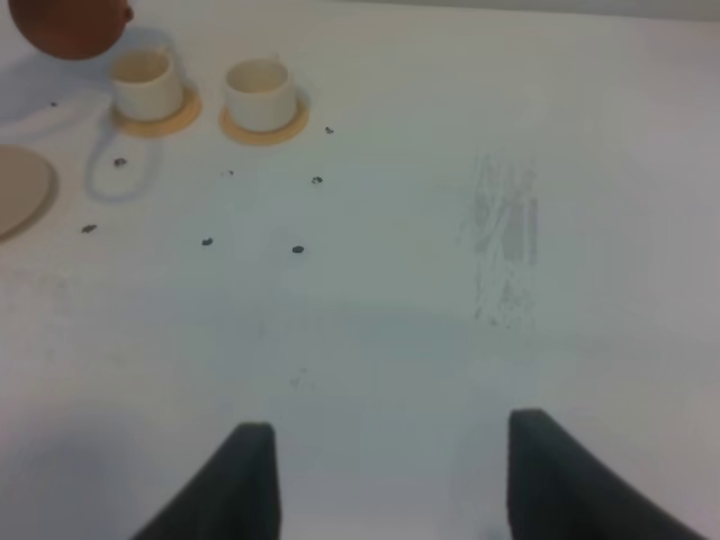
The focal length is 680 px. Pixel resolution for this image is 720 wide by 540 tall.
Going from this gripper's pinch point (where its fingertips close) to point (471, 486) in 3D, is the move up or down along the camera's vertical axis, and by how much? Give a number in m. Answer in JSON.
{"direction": "down", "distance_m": 0.081}

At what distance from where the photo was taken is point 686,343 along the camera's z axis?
413mm

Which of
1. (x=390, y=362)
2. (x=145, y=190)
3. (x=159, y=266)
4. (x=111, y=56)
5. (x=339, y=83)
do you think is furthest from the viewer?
(x=111, y=56)

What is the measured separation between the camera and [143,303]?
448 millimetres

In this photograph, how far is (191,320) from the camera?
437 millimetres

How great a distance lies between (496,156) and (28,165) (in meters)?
0.362

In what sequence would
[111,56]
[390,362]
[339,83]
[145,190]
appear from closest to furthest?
[390,362] < [145,190] < [339,83] < [111,56]

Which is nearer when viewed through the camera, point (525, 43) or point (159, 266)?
point (159, 266)

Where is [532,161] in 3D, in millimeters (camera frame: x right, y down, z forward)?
(136, -88, 528)

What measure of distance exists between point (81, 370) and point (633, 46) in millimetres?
541

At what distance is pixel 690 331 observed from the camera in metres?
0.419

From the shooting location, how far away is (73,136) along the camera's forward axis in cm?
56.5

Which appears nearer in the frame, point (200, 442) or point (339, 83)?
point (200, 442)

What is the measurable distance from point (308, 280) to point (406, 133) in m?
0.172

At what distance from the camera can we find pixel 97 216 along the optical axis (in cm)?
50.3

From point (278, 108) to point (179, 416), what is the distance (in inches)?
10.20

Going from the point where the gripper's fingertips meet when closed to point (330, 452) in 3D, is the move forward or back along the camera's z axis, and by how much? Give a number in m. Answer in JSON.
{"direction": "forward", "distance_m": 0.255}

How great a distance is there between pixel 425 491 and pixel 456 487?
0.016 metres

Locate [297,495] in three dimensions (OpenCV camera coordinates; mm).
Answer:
(-32, 116, 359)

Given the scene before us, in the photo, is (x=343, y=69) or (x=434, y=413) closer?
(x=434, y=413)

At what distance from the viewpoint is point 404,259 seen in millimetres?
466

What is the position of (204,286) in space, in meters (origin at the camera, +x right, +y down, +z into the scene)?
(-0.103, 0.008, 0.456)

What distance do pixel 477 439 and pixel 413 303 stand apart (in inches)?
3.99

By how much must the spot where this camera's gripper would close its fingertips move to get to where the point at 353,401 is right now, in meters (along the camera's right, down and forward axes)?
(-0.007, 0.043, 0.275)

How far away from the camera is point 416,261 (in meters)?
0.464

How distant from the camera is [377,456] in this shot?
37.2cm

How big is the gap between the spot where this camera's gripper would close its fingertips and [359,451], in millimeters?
263
